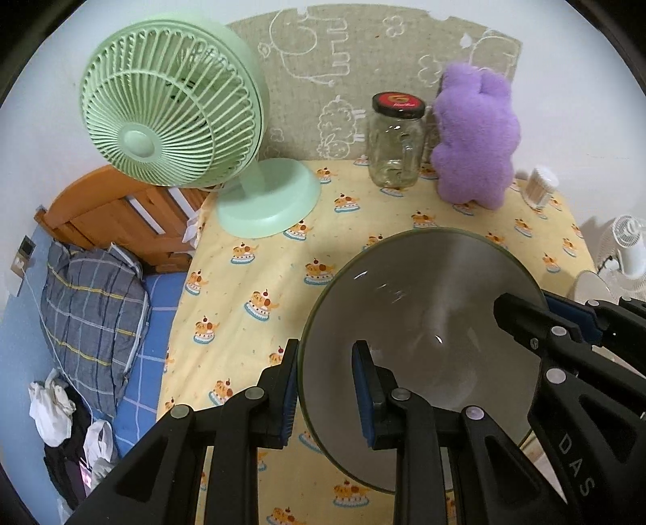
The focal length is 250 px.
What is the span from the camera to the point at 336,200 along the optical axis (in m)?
0.355

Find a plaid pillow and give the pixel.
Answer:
(93,299)

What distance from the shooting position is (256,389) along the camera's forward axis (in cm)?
7.8

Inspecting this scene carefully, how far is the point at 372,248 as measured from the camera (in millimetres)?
107

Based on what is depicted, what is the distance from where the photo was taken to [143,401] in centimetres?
52.8

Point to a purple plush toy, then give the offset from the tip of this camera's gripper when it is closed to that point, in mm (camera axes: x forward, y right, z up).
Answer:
[477,137], offset (111, 200, 226)

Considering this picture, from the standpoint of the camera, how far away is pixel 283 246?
0.327m

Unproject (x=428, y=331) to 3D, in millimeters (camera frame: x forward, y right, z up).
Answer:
(130, 58, -28)

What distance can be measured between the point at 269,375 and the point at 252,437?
31 millimetres

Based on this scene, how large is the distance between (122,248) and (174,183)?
70.3 cm

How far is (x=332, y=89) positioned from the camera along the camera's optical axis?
293 millimetres

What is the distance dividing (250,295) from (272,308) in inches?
1.41

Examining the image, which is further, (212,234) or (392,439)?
(212,234)

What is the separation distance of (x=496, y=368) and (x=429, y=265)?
74 millimetres

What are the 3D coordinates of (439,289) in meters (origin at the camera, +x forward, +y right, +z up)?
(0.121, 0.060, -0.004)

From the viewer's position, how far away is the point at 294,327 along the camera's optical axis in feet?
0.905

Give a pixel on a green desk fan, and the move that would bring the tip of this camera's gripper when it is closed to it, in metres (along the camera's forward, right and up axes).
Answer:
(177, 117), offset (0.000, -0.110, 0.157)

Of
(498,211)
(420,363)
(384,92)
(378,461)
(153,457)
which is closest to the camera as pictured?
(153,457)

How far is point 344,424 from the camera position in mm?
101

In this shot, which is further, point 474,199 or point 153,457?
point 474,199
